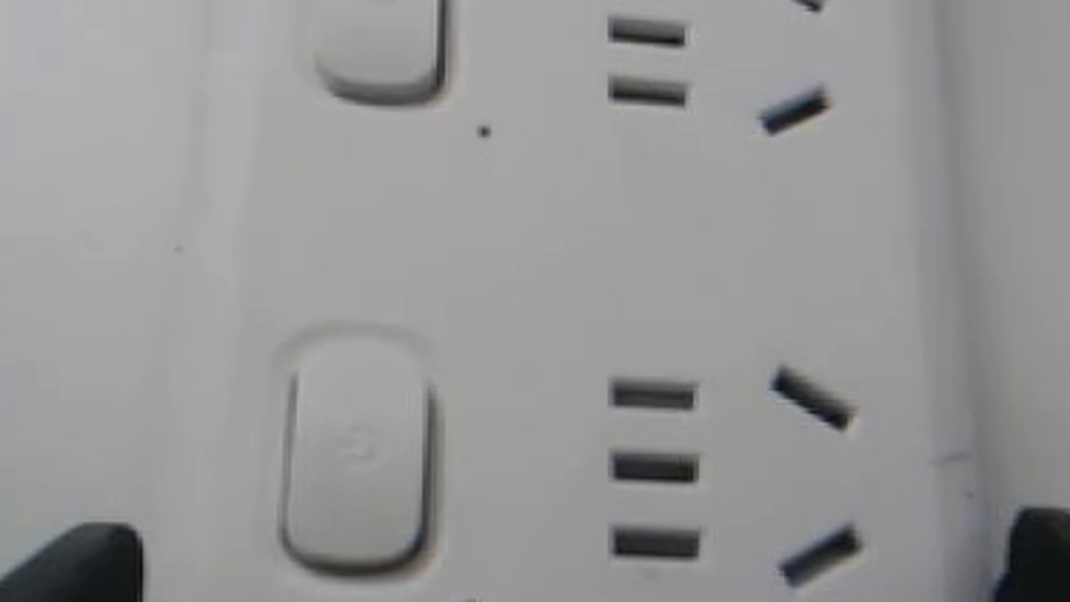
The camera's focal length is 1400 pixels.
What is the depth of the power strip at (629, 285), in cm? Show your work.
Physical size ~ 6.9 cm
Endpoints: (186, 285), (951, 285)
Size in the image = 951 - 186 = 765 px
Depth = focal length * physical size / size in the image = 1400 * 6.9 / 765 = 12.6 cm
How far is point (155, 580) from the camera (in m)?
0.113
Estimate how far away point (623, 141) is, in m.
0.129
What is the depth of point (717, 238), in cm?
12.8
